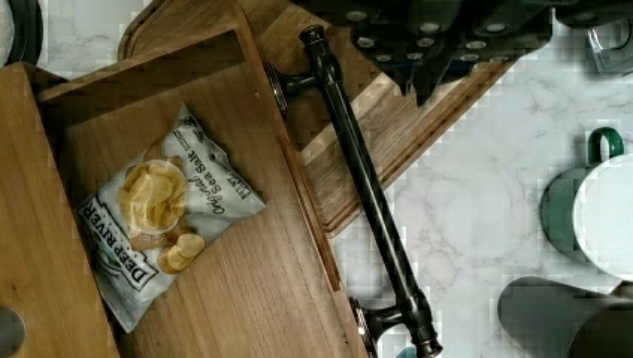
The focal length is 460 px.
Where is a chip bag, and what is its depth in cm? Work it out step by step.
Pixel: (175, 199)
Opposite edges: (115, 175), (193, 259)
Apparent span = sqrt((193 - 115)**2 + (259 - 175)**2) = 115 px
Physical span ~ 11.0 cm
Distance from the camera = focal length * physical span / apparent span = 460 * 11.0 / 115 = 44.0 cm
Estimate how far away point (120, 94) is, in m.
0.446
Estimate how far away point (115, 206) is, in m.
0.433
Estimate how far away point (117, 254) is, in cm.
43.1
